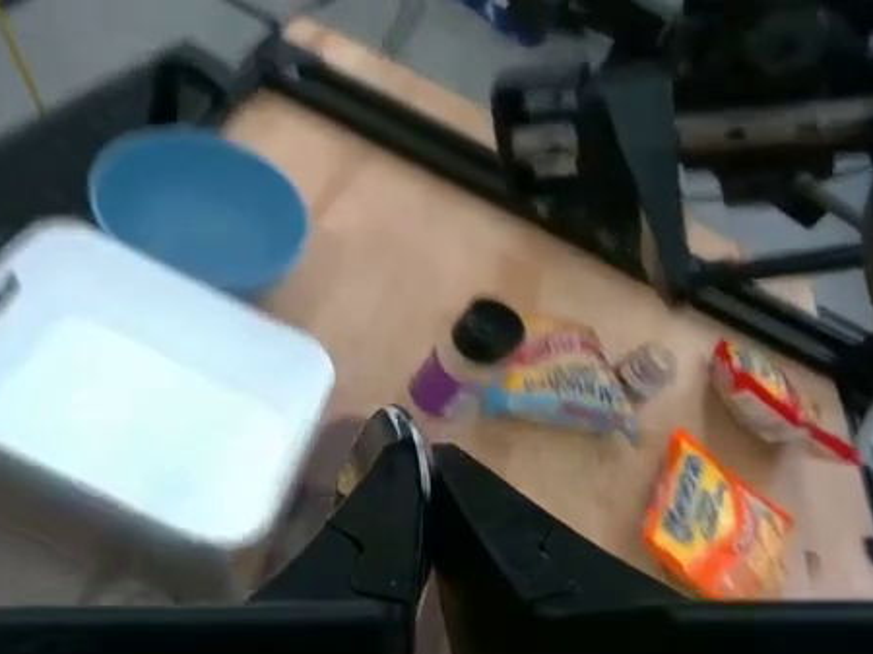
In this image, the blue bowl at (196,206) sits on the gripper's left.
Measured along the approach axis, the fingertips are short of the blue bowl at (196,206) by 39.7 centimeters.
